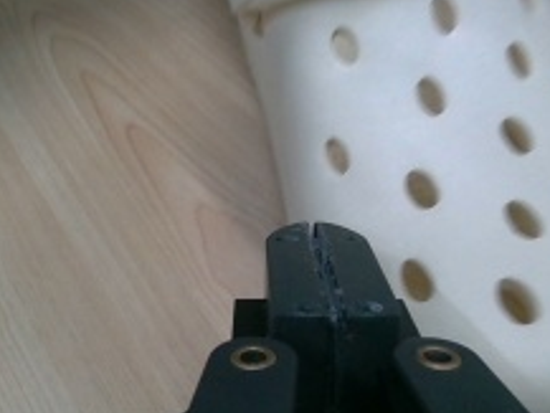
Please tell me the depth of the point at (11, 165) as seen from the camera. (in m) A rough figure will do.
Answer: 0.24 metres
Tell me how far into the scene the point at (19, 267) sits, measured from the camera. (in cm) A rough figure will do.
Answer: 21 centimetres
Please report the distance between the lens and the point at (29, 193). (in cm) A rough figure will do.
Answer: 23 centimetres
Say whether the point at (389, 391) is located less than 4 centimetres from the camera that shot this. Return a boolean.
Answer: False
